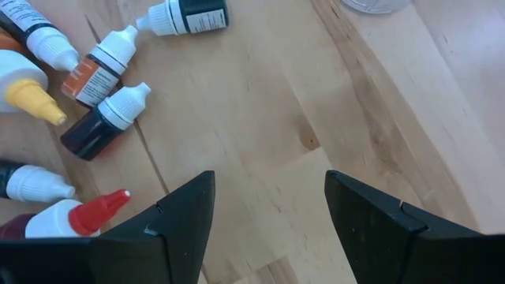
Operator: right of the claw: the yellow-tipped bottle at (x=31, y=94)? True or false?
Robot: False
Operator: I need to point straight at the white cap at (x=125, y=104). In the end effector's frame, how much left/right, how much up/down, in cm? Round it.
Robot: left: 7, up: 3
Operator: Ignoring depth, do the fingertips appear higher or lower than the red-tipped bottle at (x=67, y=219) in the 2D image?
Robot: Higher
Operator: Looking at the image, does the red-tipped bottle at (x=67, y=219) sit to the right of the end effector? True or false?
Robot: False
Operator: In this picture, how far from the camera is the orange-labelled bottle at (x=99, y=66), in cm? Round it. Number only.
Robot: 13
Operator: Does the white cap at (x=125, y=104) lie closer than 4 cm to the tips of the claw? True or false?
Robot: False
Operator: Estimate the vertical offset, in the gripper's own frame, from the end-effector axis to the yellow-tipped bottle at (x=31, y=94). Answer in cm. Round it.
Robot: up: 3
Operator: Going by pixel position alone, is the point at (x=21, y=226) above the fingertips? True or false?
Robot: False
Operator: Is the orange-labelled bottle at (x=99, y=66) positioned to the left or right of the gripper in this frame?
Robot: left
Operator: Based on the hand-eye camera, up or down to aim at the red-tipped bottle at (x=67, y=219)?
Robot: down
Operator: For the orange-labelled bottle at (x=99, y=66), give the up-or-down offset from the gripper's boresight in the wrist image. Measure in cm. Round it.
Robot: up: 5
